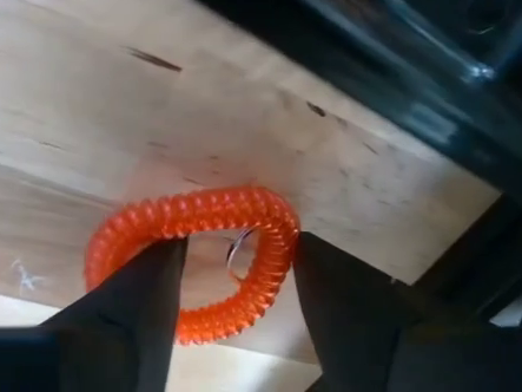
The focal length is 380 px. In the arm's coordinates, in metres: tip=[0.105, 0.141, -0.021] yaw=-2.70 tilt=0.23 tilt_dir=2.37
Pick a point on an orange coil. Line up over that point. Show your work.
Orange coil: at (244, 207)
Where the gripper would land: (244, 243)
Gap right in the image ≈ -0.002 m
Gap up in the image ≈ 0.019 m
Image right, in the arm's axes = (cos(yaw), sin(yaw)) = (cos(-2.70), sin(-2.70)) = (-0.904, -0.427)
Image up, in the arm's axes = (-sin(yaw), cos(yaw)) = (0.427, -0.904)
Move = gap right · image right + gap up · image up = -0.002 · (-0.904, -0.427) + 0.019 · (0.427, -0.904) = (0.010, -0.016) m
New position = tip + move = (0.105, 0.141) + (0.010, -0.016) = (0.115, 0.125) m
Length of the move = √(0.010² + (-0.016)²) = 0.019 m
Already lined up (within 0.02 m)? 0.019 < 0.02, so yes
